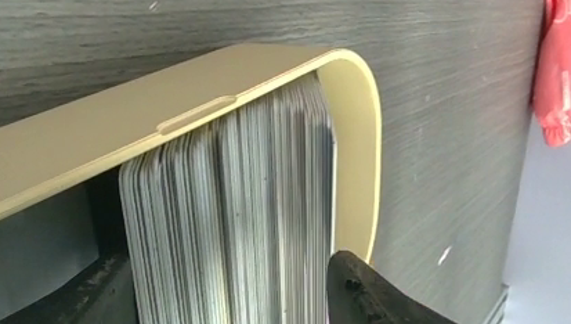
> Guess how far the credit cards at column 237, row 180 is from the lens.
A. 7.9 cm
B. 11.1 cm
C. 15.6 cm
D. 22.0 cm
C
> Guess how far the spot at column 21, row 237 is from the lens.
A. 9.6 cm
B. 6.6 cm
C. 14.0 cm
C
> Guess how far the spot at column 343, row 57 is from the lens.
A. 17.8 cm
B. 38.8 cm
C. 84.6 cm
A
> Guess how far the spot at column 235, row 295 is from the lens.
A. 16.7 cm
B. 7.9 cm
A
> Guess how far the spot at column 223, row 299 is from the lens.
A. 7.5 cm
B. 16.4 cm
B
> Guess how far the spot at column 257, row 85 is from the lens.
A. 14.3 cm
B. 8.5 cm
A
